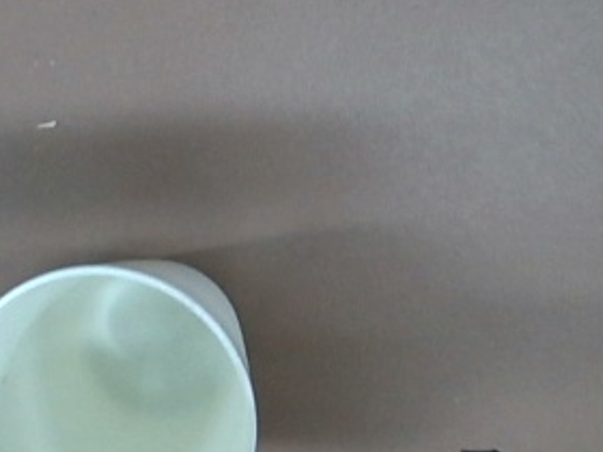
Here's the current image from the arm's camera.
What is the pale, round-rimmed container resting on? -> a brownish-grey surface
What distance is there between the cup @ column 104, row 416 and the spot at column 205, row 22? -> Somewhere around 131 mm.
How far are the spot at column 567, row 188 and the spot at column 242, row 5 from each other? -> About 122 mm.
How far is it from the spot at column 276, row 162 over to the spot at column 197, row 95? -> Around 34 mm.
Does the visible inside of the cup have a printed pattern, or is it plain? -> it looks plain
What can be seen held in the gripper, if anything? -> nothing that can be seen
